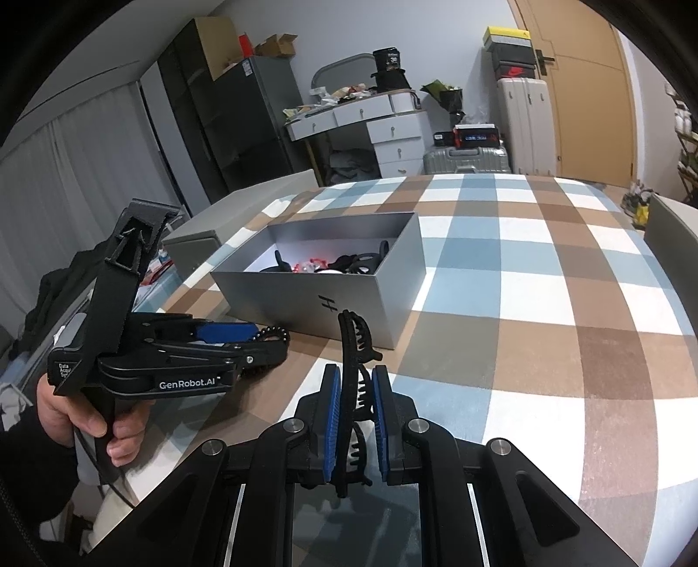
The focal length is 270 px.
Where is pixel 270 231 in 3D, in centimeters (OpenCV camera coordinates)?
(-10.2, -8.5, 29.9)

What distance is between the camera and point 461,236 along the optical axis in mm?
286

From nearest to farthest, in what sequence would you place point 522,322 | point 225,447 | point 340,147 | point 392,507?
1. point 225,447
2. point 392,507
3. point 522,322
4. point 340,147

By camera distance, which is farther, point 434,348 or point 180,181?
point 180,181

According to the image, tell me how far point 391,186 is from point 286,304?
0.404 m

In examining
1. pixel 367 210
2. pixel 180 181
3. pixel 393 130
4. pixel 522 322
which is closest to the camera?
pixel 522 322

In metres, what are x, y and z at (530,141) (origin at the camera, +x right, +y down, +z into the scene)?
(0.970, -0.905, 1.064)

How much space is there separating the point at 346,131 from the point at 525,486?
2.352 metres

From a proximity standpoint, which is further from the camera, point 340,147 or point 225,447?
point 340,147

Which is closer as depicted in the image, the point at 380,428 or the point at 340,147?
the point at 380,428

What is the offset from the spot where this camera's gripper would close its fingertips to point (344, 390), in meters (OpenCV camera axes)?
(-0.007, 0.003, -0.013)

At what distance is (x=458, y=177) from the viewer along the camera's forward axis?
46.7cm

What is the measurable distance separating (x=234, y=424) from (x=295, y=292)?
11.0 cm

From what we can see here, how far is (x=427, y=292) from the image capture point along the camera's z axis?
0.228 meters

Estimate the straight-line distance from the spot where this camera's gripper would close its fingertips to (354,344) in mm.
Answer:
17

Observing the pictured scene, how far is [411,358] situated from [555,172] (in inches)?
65.30

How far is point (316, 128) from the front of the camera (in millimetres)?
1572

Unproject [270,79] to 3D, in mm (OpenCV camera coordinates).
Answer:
(-667, -1725, 1458)

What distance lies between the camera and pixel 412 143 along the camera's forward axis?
144.1cm

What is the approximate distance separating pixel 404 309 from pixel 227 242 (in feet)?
1.416

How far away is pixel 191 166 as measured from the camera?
87.96 inches

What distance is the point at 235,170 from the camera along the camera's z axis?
2.098 m

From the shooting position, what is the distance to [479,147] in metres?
1.108

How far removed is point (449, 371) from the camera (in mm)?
163

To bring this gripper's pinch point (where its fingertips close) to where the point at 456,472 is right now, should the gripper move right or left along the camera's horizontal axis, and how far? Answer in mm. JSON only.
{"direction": "right", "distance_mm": 25}

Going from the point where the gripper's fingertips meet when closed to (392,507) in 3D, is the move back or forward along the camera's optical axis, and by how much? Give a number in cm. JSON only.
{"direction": "back", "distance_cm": 2.3}

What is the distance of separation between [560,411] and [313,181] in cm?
74.5
